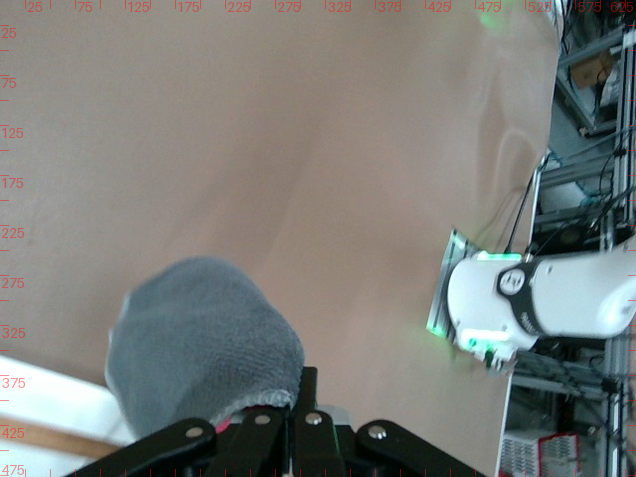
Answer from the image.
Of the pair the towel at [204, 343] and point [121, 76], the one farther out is point [121, 76].
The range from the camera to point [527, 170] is 35.7 inches.
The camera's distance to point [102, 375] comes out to 14.4 inches.
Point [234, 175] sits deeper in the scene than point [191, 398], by 12.9 inches.
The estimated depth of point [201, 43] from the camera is 18.6 inches.
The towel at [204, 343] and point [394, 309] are 18.7 inches apart.
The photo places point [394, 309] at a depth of 23.5 inches.
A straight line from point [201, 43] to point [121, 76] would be 4.4 inches long.
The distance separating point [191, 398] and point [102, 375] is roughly 11.1 inches.
